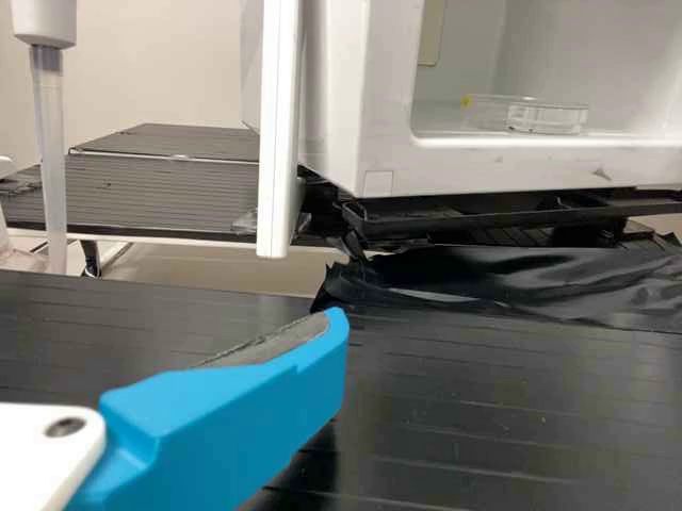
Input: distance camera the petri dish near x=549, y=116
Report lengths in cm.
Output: Roughly 34.5 centimeters
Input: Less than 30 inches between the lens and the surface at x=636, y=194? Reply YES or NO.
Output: YES
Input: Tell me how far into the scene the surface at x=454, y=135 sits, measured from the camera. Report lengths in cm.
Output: Roughly 30.8 centimeters
